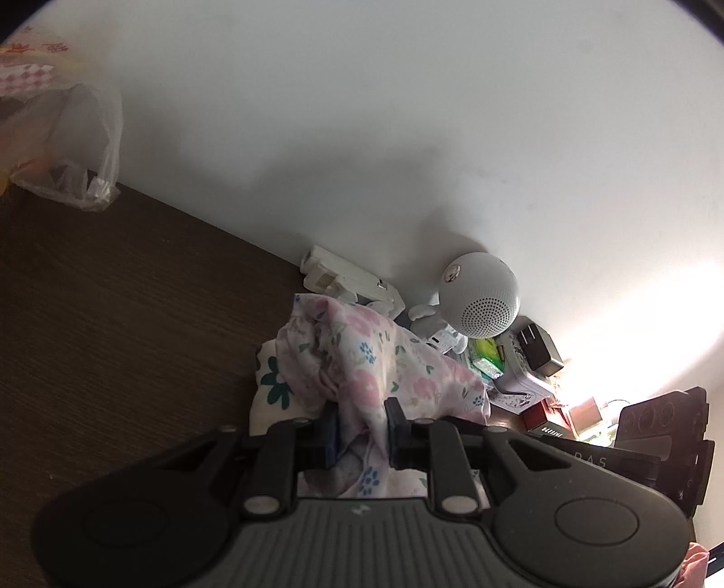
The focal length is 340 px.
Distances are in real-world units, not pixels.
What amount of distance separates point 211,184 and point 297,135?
9.0cm

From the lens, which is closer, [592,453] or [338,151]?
[592,453]

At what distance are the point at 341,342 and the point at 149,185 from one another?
26.1 centimetres

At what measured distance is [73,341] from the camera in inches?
5.84

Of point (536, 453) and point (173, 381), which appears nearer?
point (536, 453)

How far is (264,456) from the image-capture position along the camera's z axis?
0.078 m

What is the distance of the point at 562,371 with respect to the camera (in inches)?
19.52

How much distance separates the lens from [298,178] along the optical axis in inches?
10.52

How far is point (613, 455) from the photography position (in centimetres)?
13.1

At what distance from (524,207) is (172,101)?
1.102 feet

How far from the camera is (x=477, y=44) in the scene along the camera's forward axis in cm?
18.2

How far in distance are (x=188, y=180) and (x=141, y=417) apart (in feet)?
0.683

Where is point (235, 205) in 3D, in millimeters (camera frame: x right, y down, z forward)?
(-117, -108, 279)

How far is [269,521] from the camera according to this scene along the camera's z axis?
2.19 inches

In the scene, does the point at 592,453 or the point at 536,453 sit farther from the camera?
the point at 592,453

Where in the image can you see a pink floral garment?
[384,362]

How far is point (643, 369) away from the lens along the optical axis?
517 mm

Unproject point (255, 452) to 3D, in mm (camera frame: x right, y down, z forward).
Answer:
(-30, 36, 87)
